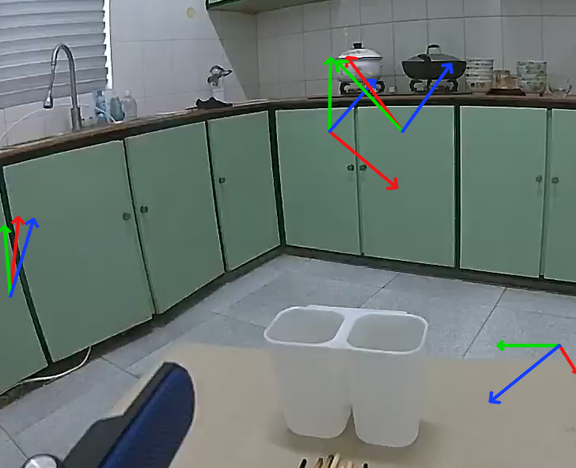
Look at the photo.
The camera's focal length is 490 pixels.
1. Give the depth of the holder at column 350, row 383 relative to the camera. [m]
0.45 meters
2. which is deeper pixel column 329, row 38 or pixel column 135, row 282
pixel column 329, row 38
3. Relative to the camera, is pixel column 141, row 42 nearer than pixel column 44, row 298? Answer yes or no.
no
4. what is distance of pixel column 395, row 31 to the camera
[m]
2.36 meters
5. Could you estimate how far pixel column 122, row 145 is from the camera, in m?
1.67 meters
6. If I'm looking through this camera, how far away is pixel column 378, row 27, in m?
2.41 meters
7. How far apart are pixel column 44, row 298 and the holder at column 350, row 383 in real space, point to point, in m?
1.39 meters
